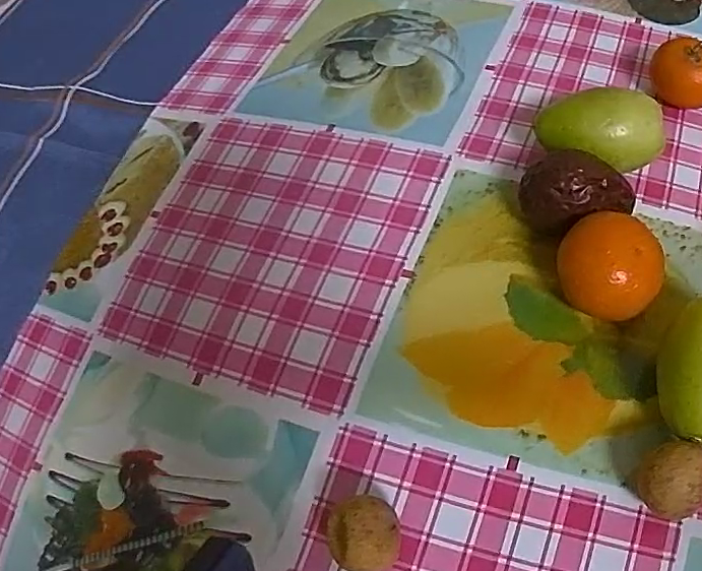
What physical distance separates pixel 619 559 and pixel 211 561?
13.8 cm

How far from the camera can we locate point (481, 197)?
0.823 feet

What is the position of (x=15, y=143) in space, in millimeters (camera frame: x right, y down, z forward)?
(-216, -92, 347)

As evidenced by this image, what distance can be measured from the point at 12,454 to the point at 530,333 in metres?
0.22

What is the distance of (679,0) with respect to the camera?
0.29 metres

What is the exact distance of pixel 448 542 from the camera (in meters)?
0.19

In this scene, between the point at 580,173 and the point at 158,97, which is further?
the point at 158,97

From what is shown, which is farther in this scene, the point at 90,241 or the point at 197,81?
the point at 197,81

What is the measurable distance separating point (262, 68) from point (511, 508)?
254mm

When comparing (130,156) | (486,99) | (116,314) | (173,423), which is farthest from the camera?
(130,156)

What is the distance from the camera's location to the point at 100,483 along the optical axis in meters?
0.22

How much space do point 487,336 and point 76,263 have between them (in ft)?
0.64

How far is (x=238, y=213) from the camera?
0.894 ft

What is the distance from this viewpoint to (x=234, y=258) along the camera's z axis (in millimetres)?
261

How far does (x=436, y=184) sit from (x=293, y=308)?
0.258 ft

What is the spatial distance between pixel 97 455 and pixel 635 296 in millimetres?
210

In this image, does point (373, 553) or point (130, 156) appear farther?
point (130, 156)

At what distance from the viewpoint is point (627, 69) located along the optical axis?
0.28 m

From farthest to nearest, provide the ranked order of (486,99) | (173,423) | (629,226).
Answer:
(486,99) → (173,423) → (629,226)

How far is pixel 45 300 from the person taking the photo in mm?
276

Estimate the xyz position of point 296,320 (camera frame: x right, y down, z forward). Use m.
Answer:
(-0.021, 0.013, 0.239)

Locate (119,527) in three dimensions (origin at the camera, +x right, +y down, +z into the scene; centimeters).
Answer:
(-9.2, 8.6, 21.2)

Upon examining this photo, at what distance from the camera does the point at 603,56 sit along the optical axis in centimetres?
28.4
